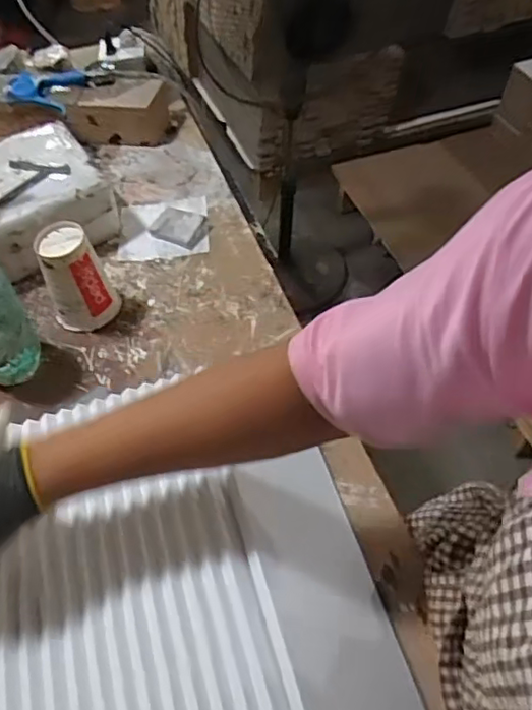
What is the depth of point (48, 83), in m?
0.997
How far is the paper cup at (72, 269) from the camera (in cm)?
77.9
